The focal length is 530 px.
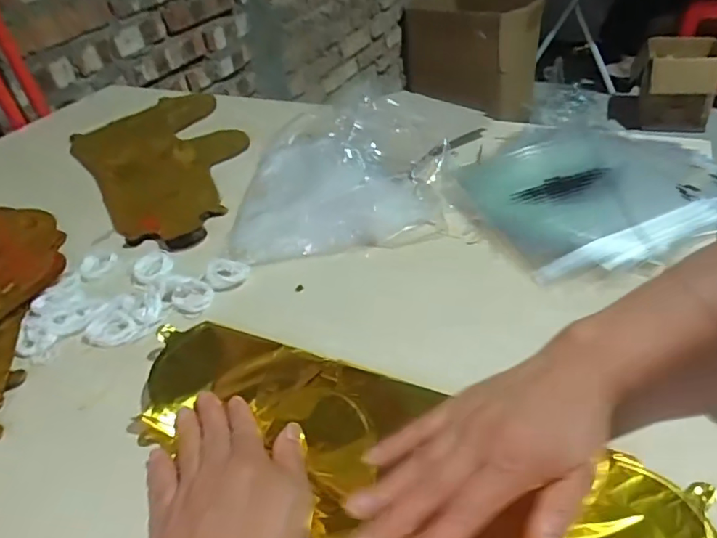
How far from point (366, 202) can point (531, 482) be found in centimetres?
34.8

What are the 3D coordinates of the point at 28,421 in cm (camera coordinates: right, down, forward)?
(-24.5, 11.7, 44.8)

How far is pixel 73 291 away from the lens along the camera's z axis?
55.4 centimetres

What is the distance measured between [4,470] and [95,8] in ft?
3.182

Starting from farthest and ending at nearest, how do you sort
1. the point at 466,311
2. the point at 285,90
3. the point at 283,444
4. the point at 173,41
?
the point at 285,90, the point at 173,41, the point at 466,311, the point at 283,444

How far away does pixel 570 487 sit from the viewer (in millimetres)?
266

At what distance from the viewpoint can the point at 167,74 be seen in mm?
1271

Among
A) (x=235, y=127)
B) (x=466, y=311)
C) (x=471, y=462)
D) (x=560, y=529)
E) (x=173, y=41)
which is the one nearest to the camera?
(x=560, y=529)

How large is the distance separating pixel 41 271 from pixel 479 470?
1.663 feet

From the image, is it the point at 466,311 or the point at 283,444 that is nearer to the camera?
the point at 283,444

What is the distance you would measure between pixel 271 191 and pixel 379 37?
62.86 inches

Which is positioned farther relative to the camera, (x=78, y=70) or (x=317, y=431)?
(x=78, y=70)

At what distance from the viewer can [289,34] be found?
160.1 centimetres

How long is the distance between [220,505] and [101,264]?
13.85 inches

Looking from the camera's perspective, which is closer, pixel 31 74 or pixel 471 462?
pixel 471 462

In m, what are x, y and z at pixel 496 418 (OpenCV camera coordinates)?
(0.079, 0.085, 0.292)

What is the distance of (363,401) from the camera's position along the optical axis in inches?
15.42

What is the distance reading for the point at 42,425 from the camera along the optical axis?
446mm

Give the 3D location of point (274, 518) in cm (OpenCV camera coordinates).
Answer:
(-4.5, 14.2, 31.2)

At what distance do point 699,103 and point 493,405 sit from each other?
8.016 ft

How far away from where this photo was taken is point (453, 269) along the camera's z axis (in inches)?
20.06

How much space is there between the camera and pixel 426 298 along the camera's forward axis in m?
0.486

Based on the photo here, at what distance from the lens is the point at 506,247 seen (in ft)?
1.684
